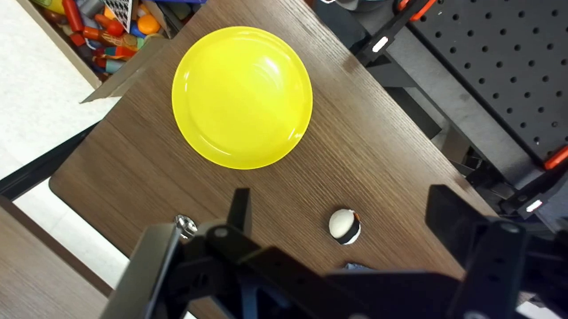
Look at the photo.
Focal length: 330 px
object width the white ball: 0.04 metres
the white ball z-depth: 0.45 metres
